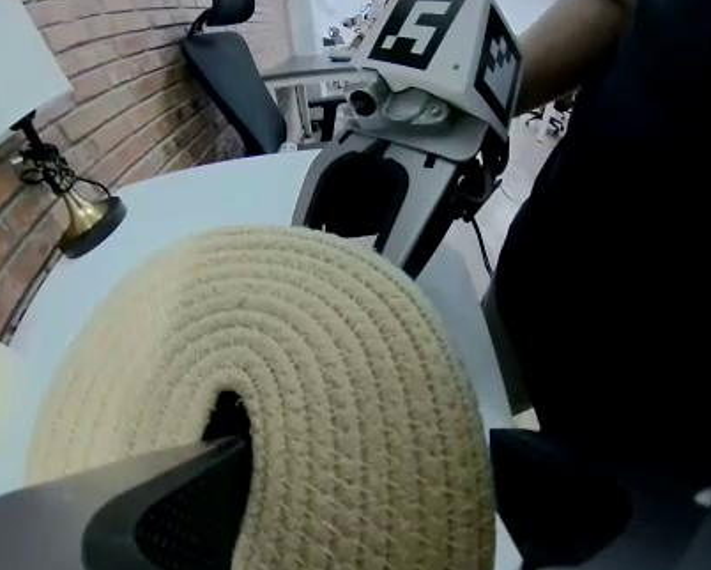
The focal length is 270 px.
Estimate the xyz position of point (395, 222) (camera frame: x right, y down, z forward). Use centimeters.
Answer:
(2.2, -3.5, 14.5)

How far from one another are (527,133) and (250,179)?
319.6cm

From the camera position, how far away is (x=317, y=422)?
8.2cm

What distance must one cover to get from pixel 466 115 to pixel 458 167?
2.9 centimetres

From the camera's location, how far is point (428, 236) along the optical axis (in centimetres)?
14.4

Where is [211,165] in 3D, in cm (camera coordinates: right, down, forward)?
(-25.8, -21.7, 43.3)

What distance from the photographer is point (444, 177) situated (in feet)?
0.434

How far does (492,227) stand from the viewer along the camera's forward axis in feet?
4.659

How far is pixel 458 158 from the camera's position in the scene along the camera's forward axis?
0.127 m

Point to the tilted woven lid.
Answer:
[326,356]

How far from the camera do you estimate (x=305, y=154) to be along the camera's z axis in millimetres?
421

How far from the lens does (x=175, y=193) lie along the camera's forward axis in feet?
1.256

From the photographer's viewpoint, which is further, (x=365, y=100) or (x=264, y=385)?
(x=365, y=100)

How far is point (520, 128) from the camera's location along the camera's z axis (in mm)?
2488

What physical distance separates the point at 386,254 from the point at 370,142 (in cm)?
7.9

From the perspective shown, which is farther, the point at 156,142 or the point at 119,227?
the point at 156,142

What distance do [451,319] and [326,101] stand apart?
1.210 m

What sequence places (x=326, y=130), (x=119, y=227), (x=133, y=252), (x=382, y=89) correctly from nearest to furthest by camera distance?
(x=382, y=89) < (x=133, y=252) < (x=119, y=227) < (x=326, y=130)
